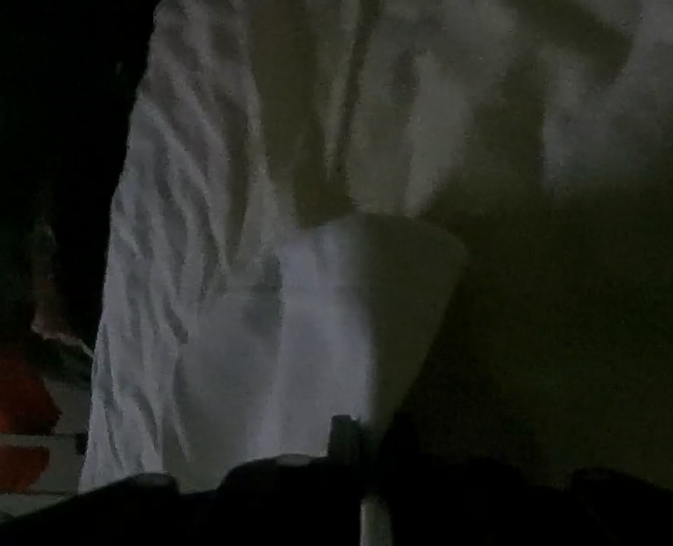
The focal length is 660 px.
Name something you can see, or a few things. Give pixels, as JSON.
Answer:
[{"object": "white garment", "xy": [351, 304]}]

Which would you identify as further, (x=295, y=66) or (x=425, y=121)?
(x=295, y=66)

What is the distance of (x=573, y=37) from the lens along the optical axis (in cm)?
17.1

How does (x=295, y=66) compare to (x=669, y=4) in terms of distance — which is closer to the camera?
(x=669, y=4)

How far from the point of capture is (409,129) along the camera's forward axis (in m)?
0.227

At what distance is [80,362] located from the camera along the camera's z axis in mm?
1383

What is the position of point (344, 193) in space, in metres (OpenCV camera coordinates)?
(0.003, -0.031, 0.255)

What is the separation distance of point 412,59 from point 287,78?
8.7 centimetres

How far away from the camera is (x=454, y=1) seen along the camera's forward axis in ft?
0.712

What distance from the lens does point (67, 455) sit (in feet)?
4.259

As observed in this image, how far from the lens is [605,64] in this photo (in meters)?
0.160

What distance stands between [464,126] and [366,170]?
0.167 feet

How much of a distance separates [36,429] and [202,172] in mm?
1123

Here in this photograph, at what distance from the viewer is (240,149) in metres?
0.349

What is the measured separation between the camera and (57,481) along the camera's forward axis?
1282mm

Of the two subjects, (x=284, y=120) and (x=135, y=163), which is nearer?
(x=284, y=120)

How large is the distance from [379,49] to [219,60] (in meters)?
0.169

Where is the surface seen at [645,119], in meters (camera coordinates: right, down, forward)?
(0.076, -0.038, 0.146)
